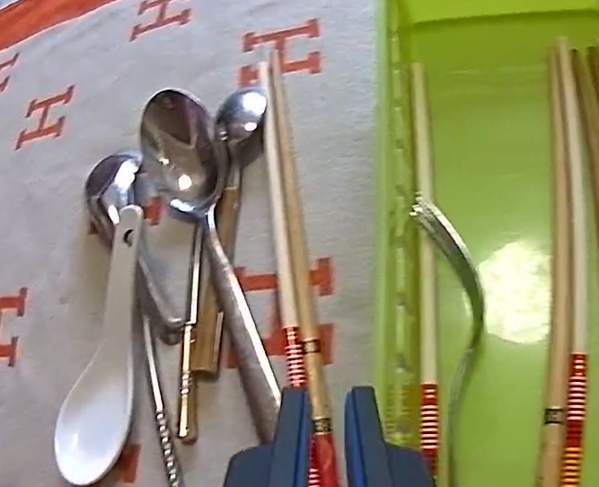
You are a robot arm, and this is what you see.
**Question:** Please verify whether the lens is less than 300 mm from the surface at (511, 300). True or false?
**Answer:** true

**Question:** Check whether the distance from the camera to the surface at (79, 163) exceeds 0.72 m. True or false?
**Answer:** false

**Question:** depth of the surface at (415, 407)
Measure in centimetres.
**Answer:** Maybe 18.0 cm.

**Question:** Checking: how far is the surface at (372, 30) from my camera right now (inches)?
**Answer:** Its depth is about 10.9 in.

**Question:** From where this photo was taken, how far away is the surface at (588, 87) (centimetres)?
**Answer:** Roughly 21.5 cm.

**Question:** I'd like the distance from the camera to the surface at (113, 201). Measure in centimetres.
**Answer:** I'd estimate 25.0 cm.

